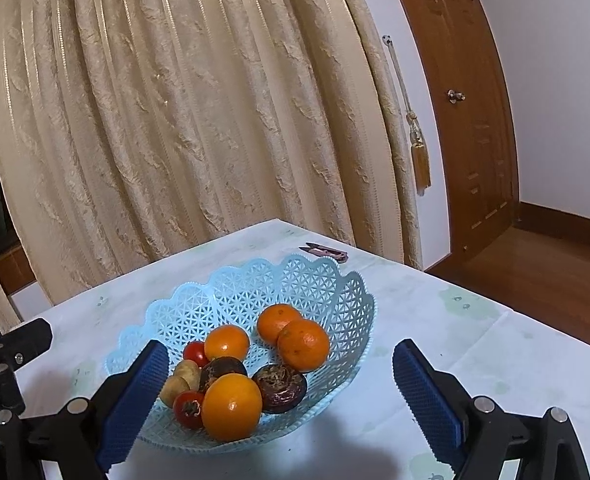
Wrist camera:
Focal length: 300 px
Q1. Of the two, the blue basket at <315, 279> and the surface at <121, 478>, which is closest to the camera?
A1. The surface at <121, 478>.

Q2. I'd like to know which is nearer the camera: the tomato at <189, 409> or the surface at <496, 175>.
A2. The tomato at <189, 409>.

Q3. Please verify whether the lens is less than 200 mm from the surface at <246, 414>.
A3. Yes.

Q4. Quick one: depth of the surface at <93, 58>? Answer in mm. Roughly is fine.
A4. 481 mm.

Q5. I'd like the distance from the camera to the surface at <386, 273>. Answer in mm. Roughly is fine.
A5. 324 mm.

